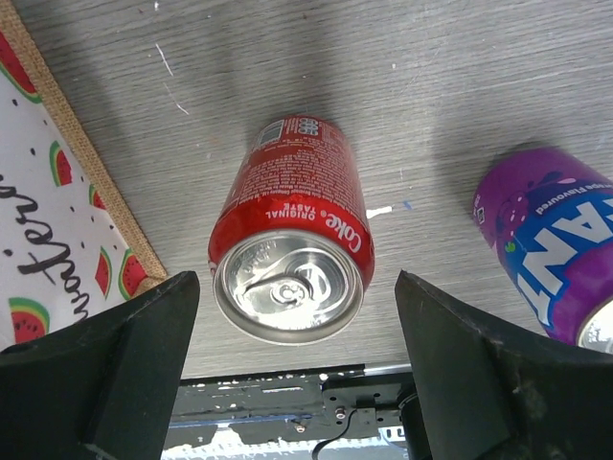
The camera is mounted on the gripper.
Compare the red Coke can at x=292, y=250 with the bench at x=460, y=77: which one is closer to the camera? The red Coke can
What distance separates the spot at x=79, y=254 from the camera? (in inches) 7.8 in
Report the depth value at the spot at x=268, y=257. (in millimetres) 127 mm
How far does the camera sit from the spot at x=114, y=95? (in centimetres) 21.1 cm
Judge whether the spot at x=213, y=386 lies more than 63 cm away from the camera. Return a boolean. False
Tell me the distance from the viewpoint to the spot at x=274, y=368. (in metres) 0.340 m
